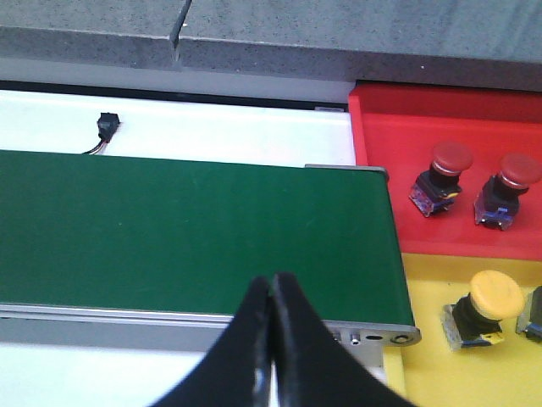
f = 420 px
1. With respect to the yellow button at pixel 497,297, does a leftward slide of the gripper in the camera image move it toward it or away from it?
away from it
2. Sliding the yellow button at pixel 497,297 straight sideways out of the frame, which way is the shorter trip, left or right?
right
3. Trimming the image from the bottom edge upward, which of the red button at pixel 452,156 or the yellow button at pixel 497,297 stays visible longer?
the red button
4. Panning which way, left or right, would bring the red button at pixel 452,156 through the centre of the view before it exits?
right
5. If I tell the robot to shift its gripper leftward in the camera frame, will that help it reach the red button at pixel 452,156?
no
